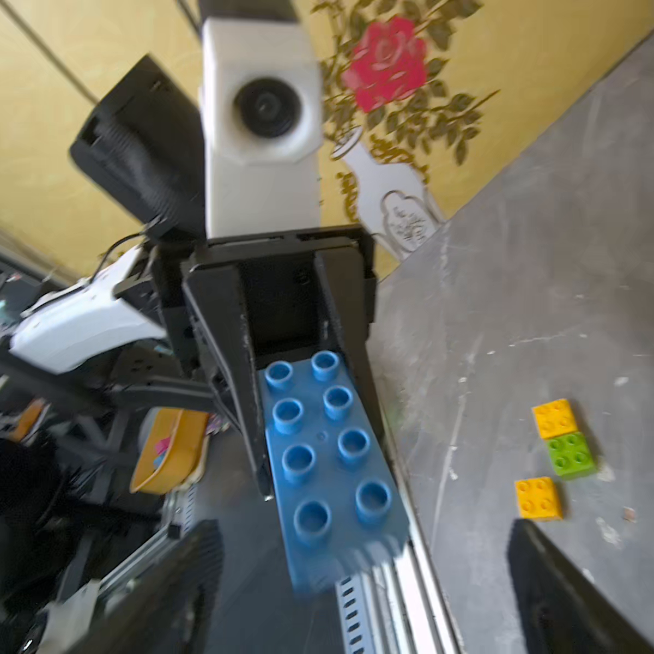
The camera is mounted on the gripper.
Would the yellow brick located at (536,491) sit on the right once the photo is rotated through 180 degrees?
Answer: no
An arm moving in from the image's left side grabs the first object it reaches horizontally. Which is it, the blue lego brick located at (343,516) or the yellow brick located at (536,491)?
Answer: the blue lego brick
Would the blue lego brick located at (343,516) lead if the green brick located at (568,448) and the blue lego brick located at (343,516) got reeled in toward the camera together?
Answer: yes
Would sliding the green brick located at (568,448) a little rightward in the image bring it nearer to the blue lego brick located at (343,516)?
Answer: no
